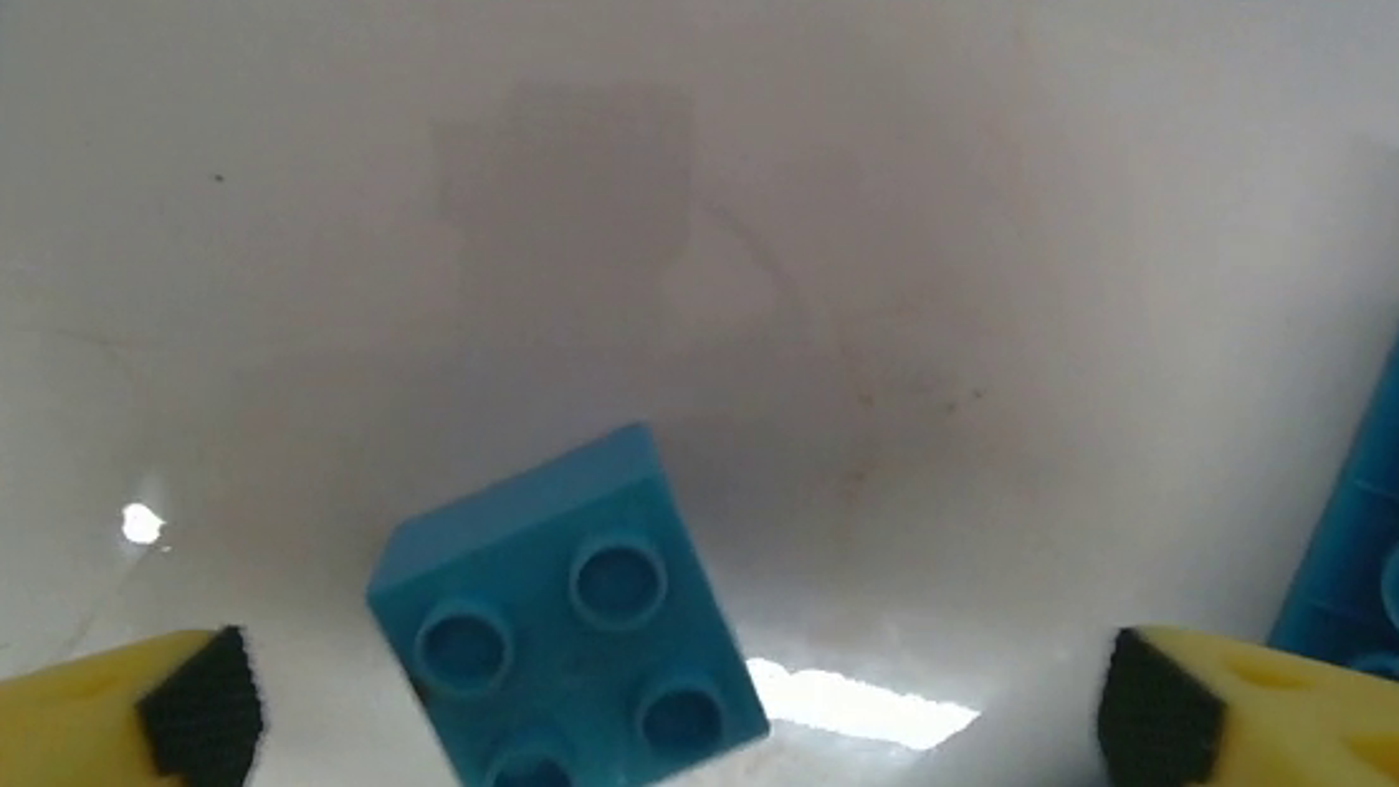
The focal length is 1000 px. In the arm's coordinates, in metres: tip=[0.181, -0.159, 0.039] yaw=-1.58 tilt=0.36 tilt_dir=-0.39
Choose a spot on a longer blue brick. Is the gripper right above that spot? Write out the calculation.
Longer blue brick: pixel (1387, 509)
Going straight down, the gripper lands at: (662, 648)
Offset right in the picture ≈ 0.089 m
Offset up in the picture ≈ 0.007 m
Picture right, in the arm's axes = (cos(yaw), sin(yaw)) = (cos(-1.58), sin(-1.58)) = (-0.009, -1.000)
Picture up, in the arm's axes = (-sin(yaw), cos(yaw)) = (1.000, -0.009)
Move = offset right × picture right + offset up × picture up = 0.089 × (-0.009, -1.000) + 0.007 × (1.000, -0.009) = (0.006, -0.089) m
Target = tip + move = (0.181, -0.159) + (0.006, -0.089) = (0.187, -0.248) m
Length of the move = √(0.006² + (-0.089)²) = 0.089 m
Lined up (within 0.02 m)? 0.089 ≥ 0.02, so no
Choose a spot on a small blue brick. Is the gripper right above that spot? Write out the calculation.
Small blue brick: pixel (565, 666)
Going straight down, the gripper lands at: (662, 648)
Offset right in the picture ≈ -0.010 m
Offset up in the picture ≈ -0.001 m
Picture right, in the arm's axes = (cos(yaw), sin(yaw)) = (cos(-1.58), sin(-1.58)) = (-0.009, -1.000)
Picture up, in the arm's axes = (-sin(yaw), cos(yaw)) = (1.000, -0.009)
Move = offset right × picture right + offset up × picture up = -0.010 × (-0.009, -1.000) + (-0.001) × (1.000, -0.009) = (-0.001, 0.010) m
Target = tip + move = (0.181, -0.159) + (-0.001, 0.010) = (0.180, -0.149) m
Length of the move = √((-0.001)² + 0.010²) = 0.010 m
Lined up (within 0.02 m)? 0.010 < 0.02, so yes
